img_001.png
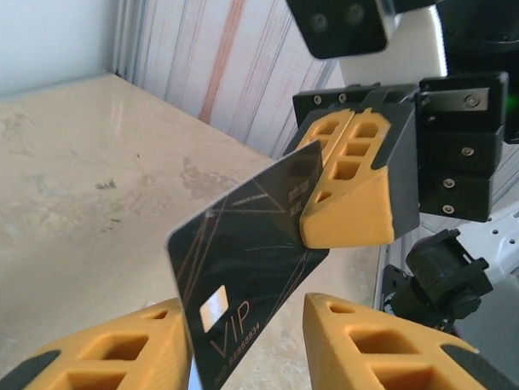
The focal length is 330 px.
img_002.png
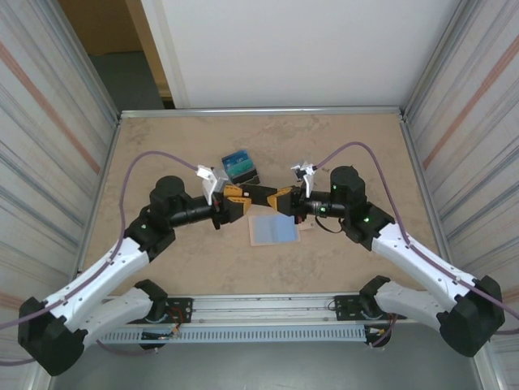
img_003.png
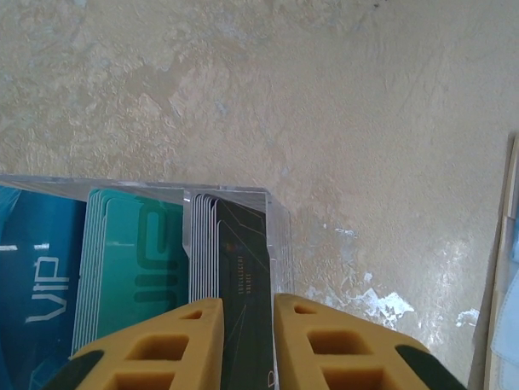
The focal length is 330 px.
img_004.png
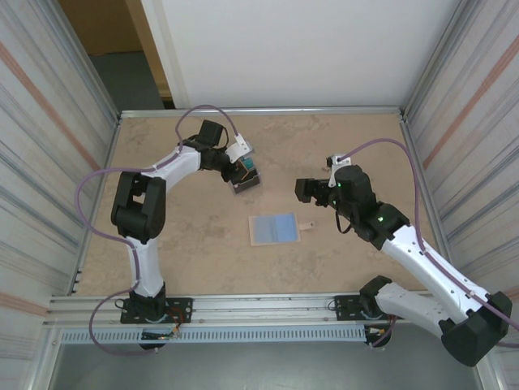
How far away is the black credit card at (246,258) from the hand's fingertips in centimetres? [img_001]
1.4

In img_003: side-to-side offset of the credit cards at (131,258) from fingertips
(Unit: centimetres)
left by 4.1

